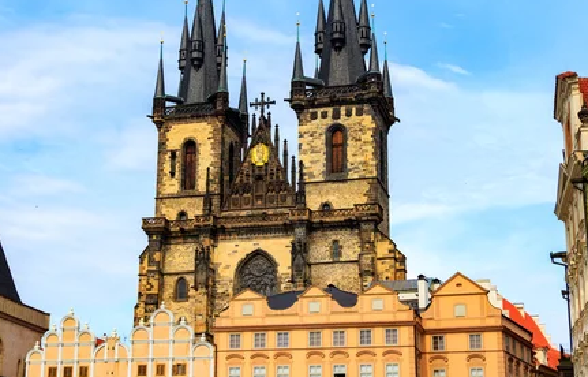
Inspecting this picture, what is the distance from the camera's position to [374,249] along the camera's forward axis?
69.4 m

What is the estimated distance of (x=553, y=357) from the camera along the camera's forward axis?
3001 inches

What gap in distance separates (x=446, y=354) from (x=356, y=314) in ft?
16.4

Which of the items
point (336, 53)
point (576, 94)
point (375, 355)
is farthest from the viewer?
point (336, 53)

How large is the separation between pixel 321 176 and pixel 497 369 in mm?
24921

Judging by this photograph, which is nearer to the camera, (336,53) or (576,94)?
(576,94)

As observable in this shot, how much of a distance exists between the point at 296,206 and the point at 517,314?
18.5 metres

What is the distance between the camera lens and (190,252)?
240 feet

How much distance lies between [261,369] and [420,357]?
8116mm

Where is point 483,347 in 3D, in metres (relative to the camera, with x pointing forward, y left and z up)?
(52.69, -9.49, -7.95)

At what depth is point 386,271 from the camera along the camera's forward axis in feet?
226

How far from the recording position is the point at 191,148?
77289 mm

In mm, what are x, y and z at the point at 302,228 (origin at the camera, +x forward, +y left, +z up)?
(70395, -548, -2702)

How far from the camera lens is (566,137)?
1390 inches

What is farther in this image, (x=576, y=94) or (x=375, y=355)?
(x=375, y=355)

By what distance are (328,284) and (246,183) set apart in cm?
1025

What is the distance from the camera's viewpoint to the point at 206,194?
74.4m

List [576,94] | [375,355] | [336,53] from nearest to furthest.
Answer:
[576,94], [375,355], [336,53]

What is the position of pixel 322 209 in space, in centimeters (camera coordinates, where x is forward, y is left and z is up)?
(7164, -196, -144)

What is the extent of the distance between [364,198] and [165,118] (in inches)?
665

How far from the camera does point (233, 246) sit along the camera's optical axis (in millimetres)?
72351

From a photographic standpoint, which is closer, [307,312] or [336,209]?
[307,312]

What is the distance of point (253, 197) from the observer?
242 feet
